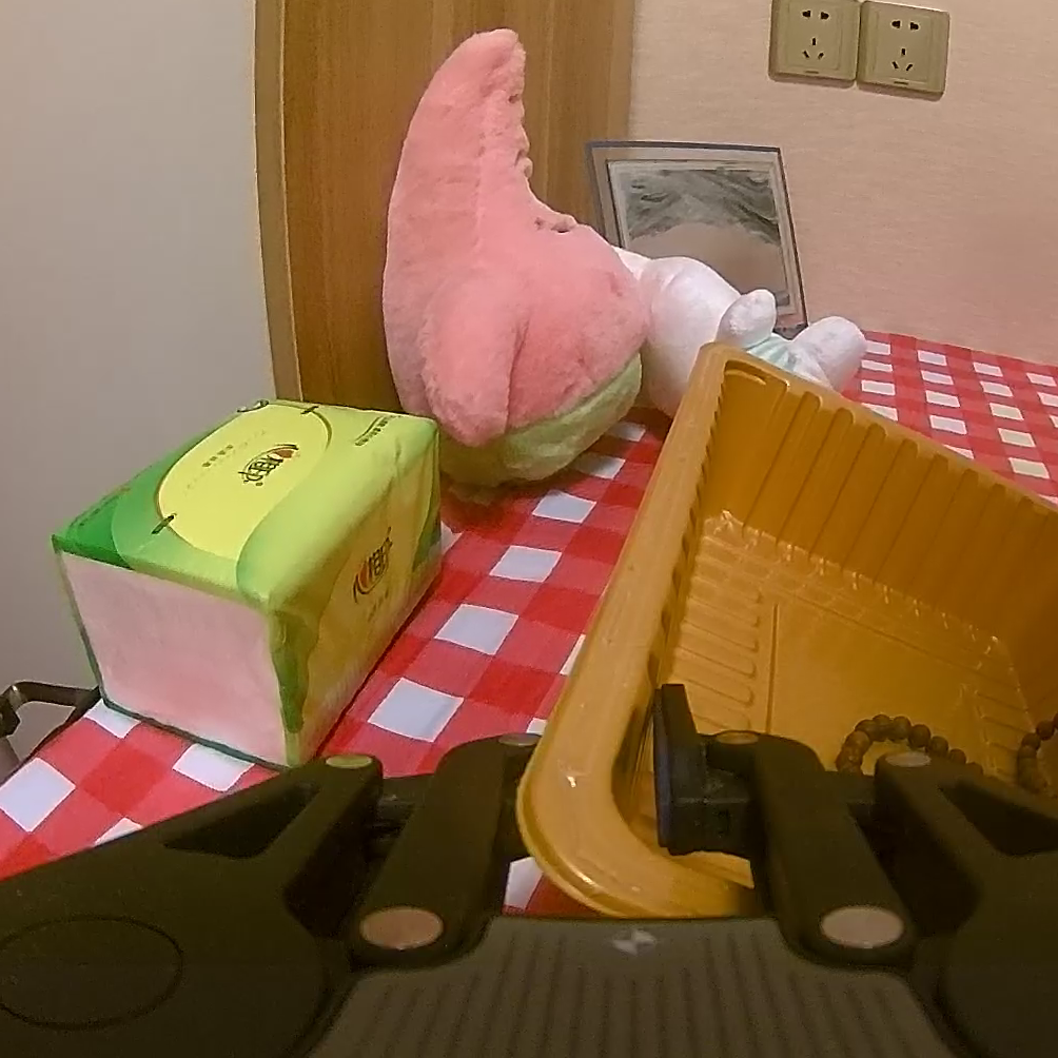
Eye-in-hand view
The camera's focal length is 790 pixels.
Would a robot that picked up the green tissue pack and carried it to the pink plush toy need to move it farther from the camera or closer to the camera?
Farther
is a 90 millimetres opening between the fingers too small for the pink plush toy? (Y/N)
Y
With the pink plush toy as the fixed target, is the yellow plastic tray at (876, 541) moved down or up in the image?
Up
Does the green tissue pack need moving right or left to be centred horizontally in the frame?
Right
